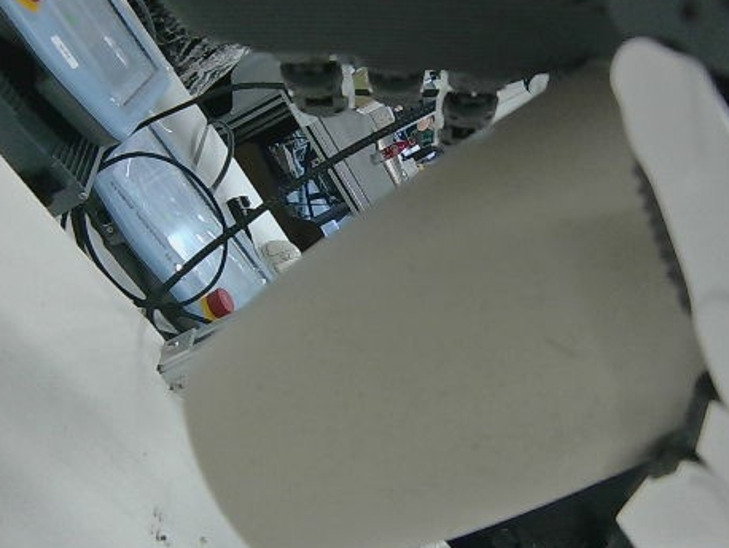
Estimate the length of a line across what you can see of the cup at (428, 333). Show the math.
Physical span ≈ 5.4 cm
Endpoints: (375, 207), (507, 518)
Span in the image = √((507 - 375)² + (518 - 207)²) = 338 px
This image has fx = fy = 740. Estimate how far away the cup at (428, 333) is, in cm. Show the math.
Depth = focal length × physical span / span in the image = 740 × 5.4 / 338 = 11.8 cm
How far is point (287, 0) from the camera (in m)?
0.08
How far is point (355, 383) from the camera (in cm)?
11.7
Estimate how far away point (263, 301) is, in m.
0.13
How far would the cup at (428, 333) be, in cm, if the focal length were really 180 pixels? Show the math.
Depth = focal length × physical span / span in the image = 180 × 5.4 / 338 = 2.9 cm
